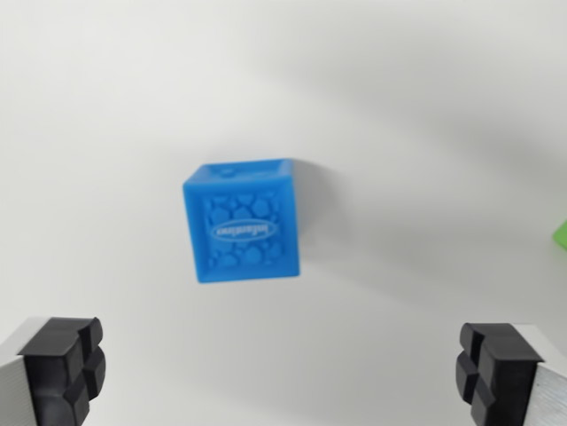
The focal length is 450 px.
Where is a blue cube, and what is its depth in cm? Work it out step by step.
Location: (239, 203)
Edge pixels: (189, 224), (295, 217)
Apparent size = sqrt((295 - 189)^2 + (224 - 217)^2) = 106 px
True size ≈ 5.3 cm
Depth = focal length * true size / apparent size = 450 * 5.3 / 106 = 22.5 cm
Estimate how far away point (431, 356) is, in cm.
30.2
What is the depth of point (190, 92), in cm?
25.6
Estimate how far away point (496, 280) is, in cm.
28.8
